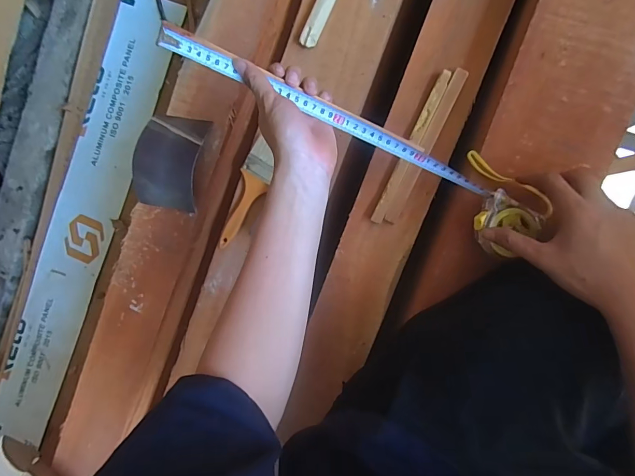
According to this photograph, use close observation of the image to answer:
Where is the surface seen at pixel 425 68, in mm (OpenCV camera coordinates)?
(150, -236, 528)

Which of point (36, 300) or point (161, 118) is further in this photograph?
point (36, 300)

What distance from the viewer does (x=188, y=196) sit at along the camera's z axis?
1.849 feet

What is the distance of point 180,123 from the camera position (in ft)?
1.931

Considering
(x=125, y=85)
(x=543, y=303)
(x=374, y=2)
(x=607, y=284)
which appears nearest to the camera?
(x=607, y=284)

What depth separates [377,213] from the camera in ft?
1.732

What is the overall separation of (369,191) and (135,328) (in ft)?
1.410

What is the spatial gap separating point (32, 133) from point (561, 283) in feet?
3.989

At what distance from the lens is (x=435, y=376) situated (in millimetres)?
359

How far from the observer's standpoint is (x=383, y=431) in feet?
1.111

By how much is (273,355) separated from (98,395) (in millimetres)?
461

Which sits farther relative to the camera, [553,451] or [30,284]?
[30,284]

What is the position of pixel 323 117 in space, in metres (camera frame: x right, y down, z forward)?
(0.007, -0.132, 0.414)

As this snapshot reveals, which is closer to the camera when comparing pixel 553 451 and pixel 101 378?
pixel 553 451

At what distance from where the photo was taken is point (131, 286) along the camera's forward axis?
2.003 feet

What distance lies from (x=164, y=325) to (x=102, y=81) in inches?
26.70

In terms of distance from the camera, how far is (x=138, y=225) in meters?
0.610

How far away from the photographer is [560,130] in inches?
17.43

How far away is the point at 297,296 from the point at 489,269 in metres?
0.236

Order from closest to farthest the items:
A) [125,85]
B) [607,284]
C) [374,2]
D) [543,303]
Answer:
1. [607,284]
2. [543,303]
3. [374,2]
4. [125,85]

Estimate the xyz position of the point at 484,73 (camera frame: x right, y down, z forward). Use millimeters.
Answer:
(229, -226, 523)

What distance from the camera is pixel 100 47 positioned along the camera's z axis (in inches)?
37.00
